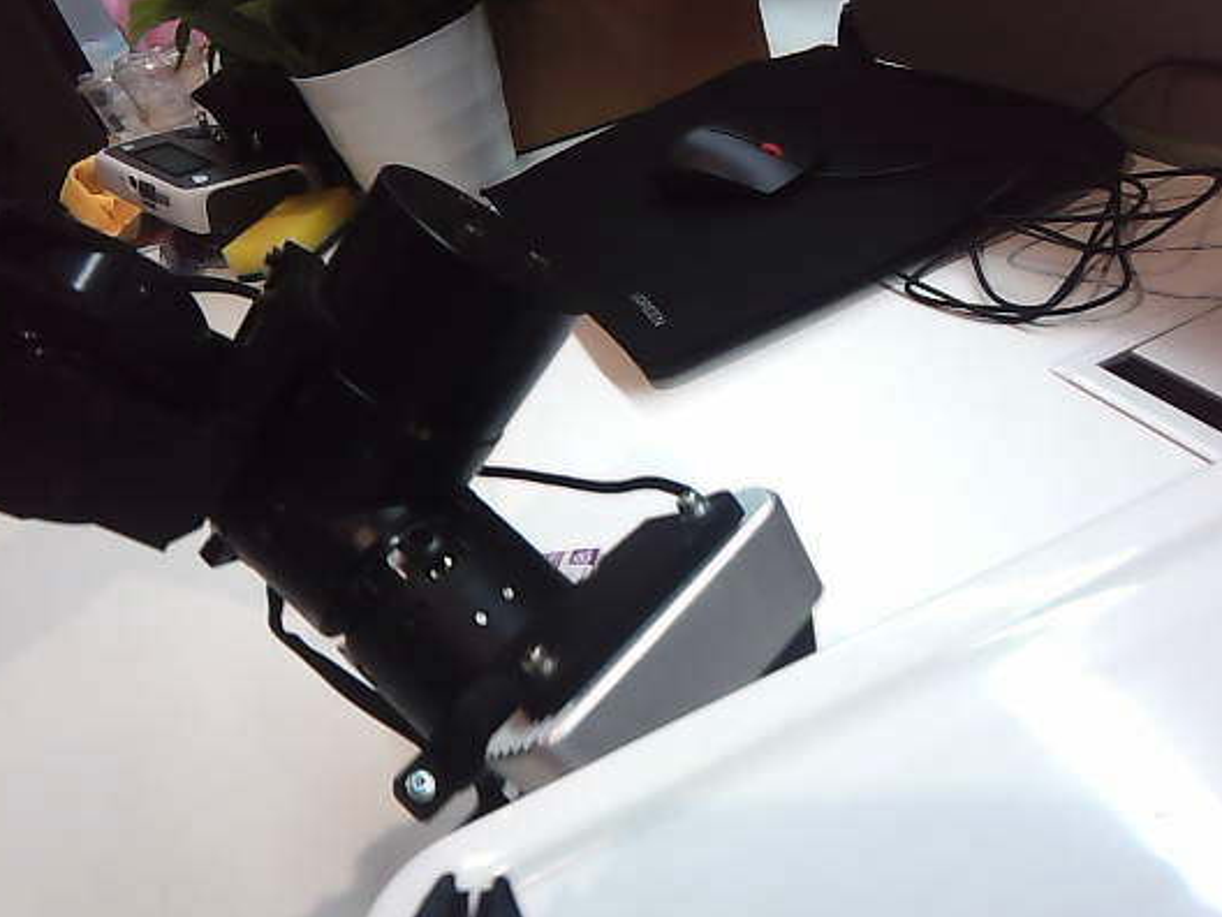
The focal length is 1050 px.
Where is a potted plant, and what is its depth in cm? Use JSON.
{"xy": [380, 40], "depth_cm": 77.5}
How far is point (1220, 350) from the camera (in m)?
0.43
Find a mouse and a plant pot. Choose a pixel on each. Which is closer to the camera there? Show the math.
Mouse: at (713, 156), depth ≈ 65.0 cm
Plant pot: at (420, 107), depth ≈ 79.3 cm
Depths: 65.0 < 79.3
Answer: mouse
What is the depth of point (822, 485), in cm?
44.0
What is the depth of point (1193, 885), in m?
0.11
